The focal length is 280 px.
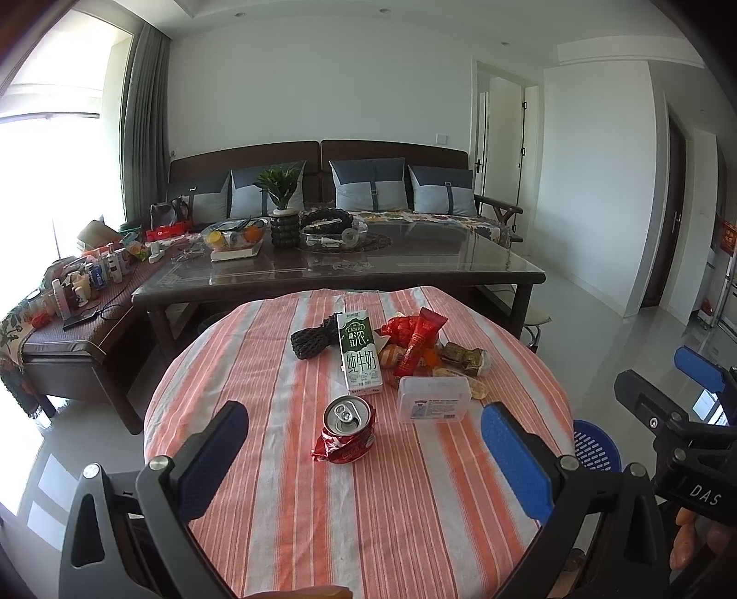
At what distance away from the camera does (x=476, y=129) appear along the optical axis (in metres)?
2.06

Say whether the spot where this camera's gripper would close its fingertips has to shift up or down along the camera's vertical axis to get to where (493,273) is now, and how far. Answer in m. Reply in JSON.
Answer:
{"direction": "up", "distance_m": 0.169}

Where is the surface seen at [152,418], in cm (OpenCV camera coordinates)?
(-31.6, 15.0, 31.7)

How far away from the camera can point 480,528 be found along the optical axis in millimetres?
216

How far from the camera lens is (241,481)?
26.3 centimetres

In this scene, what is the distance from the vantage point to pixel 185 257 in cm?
89.0

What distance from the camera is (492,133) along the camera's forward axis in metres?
2.71

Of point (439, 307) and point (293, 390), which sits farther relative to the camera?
point (439, 307)

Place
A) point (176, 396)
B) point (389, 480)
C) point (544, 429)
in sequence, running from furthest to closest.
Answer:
point (176, 396) > point (544, 429) > point (389, 480)

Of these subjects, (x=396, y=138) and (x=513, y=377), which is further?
(x=396, y=138)

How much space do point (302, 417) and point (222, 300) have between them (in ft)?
1.55

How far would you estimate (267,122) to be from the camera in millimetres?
1792

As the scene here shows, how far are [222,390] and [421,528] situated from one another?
1.107 ft

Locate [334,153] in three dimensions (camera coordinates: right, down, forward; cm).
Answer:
(-22.8, -129.6, 195.3)

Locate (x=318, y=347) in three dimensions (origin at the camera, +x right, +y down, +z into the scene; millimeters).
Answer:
(-74, 48, 461)

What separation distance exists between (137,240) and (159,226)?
38.7 cm

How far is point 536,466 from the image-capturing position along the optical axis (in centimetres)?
6.7

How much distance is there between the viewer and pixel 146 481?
0.05 m

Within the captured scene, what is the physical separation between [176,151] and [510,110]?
3.52 metres

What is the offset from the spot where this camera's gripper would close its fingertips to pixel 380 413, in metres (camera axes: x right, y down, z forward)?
(0.023, 0.095, 0.239)

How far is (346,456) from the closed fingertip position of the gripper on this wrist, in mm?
200

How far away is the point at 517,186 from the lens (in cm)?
262.5

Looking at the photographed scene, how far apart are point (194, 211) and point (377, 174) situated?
1.43 m

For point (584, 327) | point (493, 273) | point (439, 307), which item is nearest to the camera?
point (439, 307)

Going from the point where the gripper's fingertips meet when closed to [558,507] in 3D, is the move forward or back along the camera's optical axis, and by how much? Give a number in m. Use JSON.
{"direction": "back", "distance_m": 0.083}

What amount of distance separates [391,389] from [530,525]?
277 millimetres

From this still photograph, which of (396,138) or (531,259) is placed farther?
(531,259)
